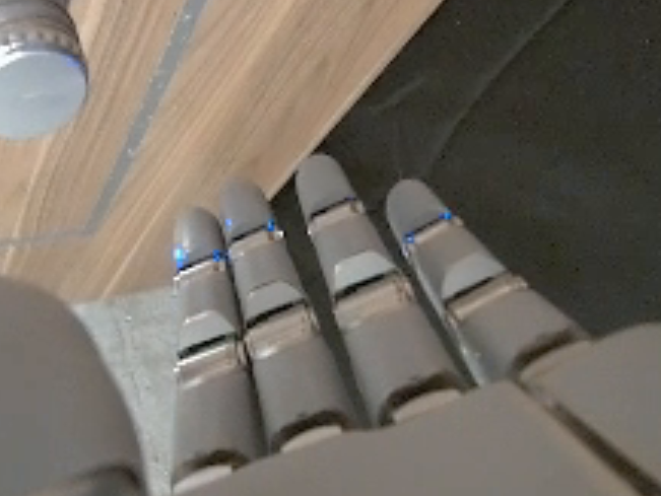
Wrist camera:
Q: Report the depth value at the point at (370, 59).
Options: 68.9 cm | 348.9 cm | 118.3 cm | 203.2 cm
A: 68.9 cm
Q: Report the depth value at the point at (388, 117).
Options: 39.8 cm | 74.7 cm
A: 74.7 cm
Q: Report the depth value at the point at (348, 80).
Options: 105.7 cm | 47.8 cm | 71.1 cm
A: 71.1 cm
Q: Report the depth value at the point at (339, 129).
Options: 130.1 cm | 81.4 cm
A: 81.4 cm
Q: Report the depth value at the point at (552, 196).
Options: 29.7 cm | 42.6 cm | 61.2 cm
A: 61.2 cm
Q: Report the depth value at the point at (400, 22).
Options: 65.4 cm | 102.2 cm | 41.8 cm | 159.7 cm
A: 65.4 cm
